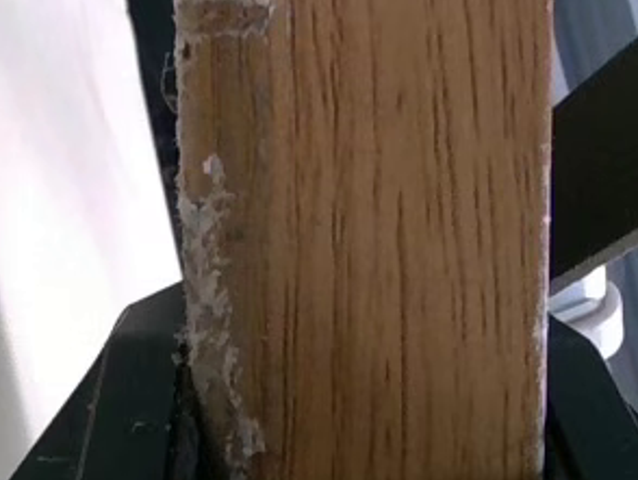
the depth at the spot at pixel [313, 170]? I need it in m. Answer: About 0.065m
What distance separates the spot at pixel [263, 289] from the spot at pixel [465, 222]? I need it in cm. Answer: About 1.6cm
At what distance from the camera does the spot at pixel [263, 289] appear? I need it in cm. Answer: About 6.4cm
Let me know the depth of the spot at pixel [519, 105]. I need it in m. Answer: About 0.066m
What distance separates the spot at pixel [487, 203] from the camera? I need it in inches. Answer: About 2.6in
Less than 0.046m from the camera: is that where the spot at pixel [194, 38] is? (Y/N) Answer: N
